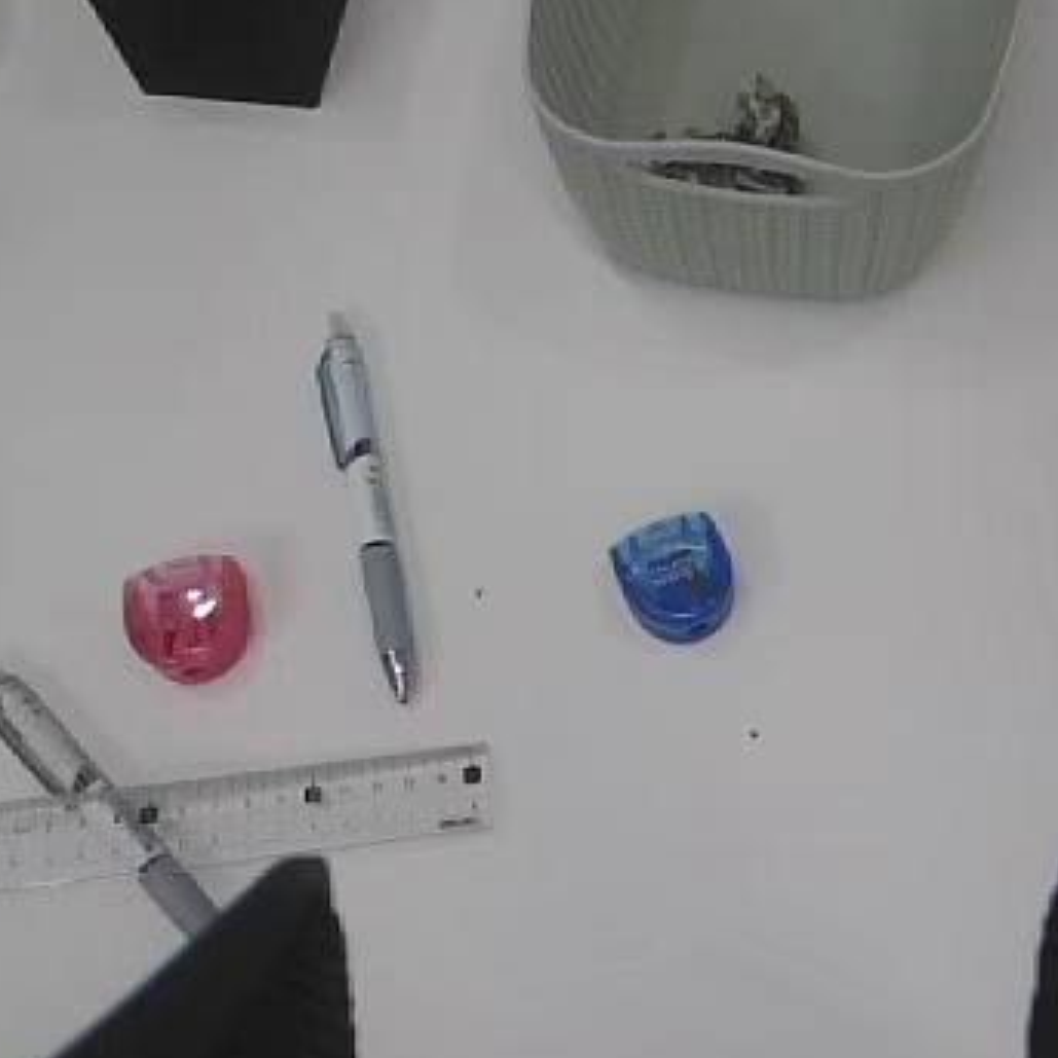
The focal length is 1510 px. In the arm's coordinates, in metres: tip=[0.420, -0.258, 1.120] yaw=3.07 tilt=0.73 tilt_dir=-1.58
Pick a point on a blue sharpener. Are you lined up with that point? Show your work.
Blue sharpener: pixel (667, 575)
Going straight down, the gripper lands at: (732, 1008)
Error right in the image ≈ -0.018 m
Error up in the image ≈ 0.134 m
Image right, in the arm's axes = (cos(yaw), sin(yaw)) = (cos(3.07), sin(3.07)) = (-0.997, 0.072)
Image up, in the arm's axes = (-sin(yaw), cos(yaw)) = (-0.072, -0.997)
Move = error right × image right + error up × image up = -0.018 × (-0.997, 0.072) + 0.134 × (-0.072, -0.997) = (0.008, -0.135) m
Target = tip + move = (0.420, -0.258) + (0.008, -0.135) = (0.428, -0.393) m
Length of the move = √(0.008² + (-0.135)²) = 0.135 m
Lined up (within 0.02 m)? 0.135 ≥ 0.02, so no
